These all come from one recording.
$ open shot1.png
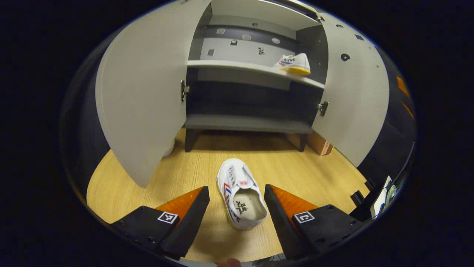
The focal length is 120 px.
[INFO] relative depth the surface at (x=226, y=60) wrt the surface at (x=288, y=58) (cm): 19.9
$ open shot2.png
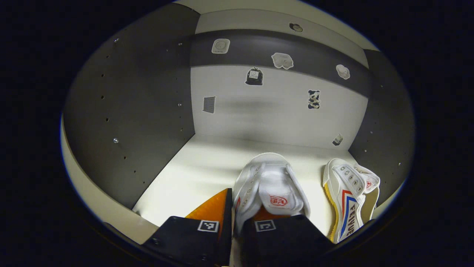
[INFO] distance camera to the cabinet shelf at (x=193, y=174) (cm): 19.7
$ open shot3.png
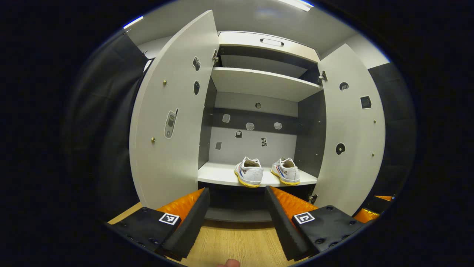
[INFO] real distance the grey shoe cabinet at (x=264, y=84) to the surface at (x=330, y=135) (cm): 36.6
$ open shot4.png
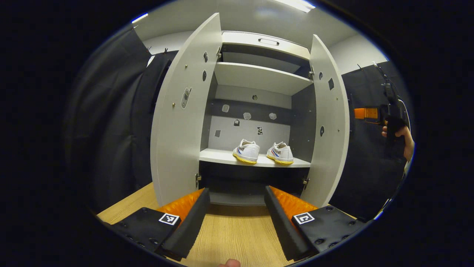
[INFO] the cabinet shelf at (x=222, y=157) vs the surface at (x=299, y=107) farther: surface at (x=299, y=107)
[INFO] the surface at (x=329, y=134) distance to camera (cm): 32.6
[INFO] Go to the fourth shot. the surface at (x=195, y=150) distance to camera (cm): 35.5
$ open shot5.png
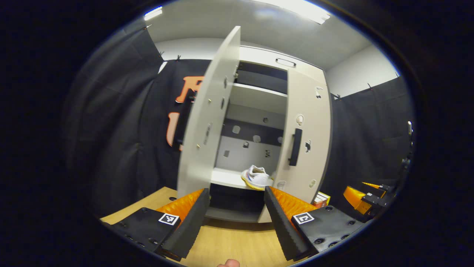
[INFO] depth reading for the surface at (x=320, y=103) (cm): 41.1
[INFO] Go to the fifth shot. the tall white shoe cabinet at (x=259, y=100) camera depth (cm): 58.7
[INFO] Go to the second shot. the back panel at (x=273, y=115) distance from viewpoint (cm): 26.2
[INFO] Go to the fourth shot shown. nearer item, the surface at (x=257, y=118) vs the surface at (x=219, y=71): surface at (x=219, y=71)
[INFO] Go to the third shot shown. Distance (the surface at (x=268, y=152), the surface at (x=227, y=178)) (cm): 34.1
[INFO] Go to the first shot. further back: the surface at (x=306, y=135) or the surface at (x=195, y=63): surface at (x=306, y=135)
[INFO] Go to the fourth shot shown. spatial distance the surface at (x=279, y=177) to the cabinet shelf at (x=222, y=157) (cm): 46.3
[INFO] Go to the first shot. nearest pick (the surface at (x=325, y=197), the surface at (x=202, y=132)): surface at (x=325, y=197)
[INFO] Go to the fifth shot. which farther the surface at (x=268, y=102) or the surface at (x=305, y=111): surface at (x=268, y=102)
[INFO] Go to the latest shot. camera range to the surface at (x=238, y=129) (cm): 71.4
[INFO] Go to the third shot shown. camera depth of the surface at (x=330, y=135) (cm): 33.0
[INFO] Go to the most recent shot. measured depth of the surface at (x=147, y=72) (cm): 61.2
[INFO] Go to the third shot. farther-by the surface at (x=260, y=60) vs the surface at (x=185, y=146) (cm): 23.3
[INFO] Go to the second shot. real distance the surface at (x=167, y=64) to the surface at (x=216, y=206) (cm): 25.1
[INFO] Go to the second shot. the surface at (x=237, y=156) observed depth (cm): 25.5
